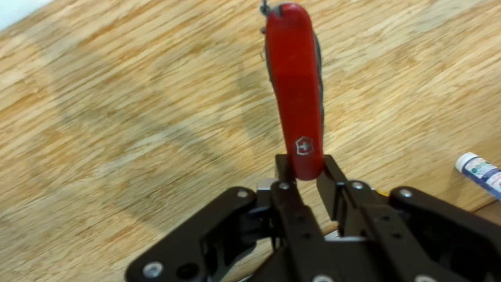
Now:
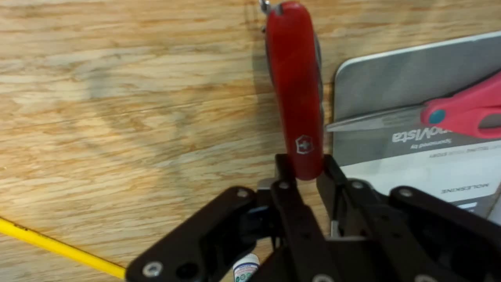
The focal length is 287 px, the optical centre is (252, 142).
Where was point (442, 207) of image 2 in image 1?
on the gripper
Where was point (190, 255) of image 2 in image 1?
on the gripper
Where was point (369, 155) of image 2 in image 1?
out of view
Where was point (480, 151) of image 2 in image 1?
out of view
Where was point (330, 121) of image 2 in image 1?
out of view
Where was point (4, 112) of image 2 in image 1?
[336, 80]
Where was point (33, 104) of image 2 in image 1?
[353, 68]
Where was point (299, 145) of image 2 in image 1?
moved
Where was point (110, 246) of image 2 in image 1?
[374, 174]
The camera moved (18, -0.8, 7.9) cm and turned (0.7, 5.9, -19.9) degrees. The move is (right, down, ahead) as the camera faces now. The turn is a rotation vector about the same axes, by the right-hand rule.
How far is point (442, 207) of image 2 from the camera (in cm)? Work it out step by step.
Same point in image 1: it moves with the camera, so can't triangulate
Depth ≈ 11.0 cm
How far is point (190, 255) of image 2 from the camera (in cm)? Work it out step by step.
Same point in image 1: it moves with the camera, so can't triangulate
Depth ≈ 8.7 cm
